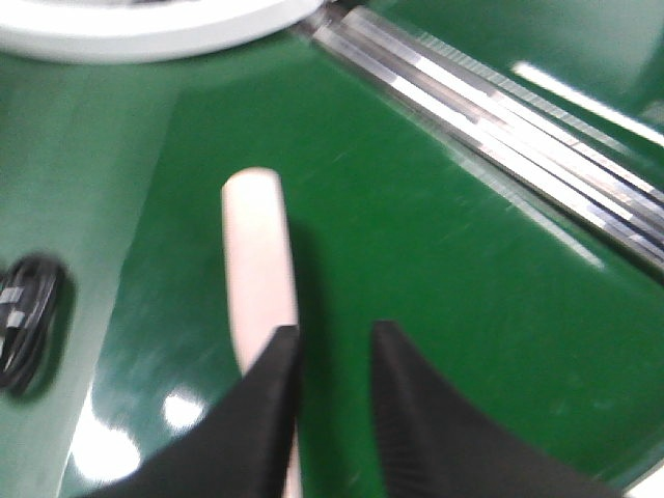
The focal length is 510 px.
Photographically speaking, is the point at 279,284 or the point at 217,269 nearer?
the point at 279,284

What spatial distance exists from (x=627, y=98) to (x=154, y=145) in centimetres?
43.8

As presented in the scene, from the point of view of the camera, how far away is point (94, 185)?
1.415ft

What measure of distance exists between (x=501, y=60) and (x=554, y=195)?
0.602 feet

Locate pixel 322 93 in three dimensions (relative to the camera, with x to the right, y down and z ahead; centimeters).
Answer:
(-1.0, -13.3, 49.7)

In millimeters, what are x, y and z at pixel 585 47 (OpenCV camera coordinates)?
(264, -192, 540)

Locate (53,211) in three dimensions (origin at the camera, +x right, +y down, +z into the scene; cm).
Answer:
(-22.4, -1.6, 41.6)

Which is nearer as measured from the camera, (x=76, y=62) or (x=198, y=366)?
(x=198, y=366)

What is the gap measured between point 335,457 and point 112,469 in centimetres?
13.0

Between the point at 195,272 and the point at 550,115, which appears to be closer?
the point at 195,272

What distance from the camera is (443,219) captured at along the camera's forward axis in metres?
0.40

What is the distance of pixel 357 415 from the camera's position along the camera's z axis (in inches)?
12.36

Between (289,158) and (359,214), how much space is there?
0.09 meters

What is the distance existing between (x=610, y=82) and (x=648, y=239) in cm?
19.0

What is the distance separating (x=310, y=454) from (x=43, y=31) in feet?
1.56

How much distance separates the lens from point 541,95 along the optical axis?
1.614 ft

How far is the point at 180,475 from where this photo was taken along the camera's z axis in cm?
6.2

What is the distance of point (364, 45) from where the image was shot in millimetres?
544

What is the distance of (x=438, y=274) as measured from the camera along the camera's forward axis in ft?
1.23

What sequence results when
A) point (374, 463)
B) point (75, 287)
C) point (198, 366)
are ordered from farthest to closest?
point (75, 287)
point (198, 366)
point (374, 463)

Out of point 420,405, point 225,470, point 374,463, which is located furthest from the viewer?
point 374,463

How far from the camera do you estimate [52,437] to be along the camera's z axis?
1.023 feet

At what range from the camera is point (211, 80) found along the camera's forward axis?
51.0cm
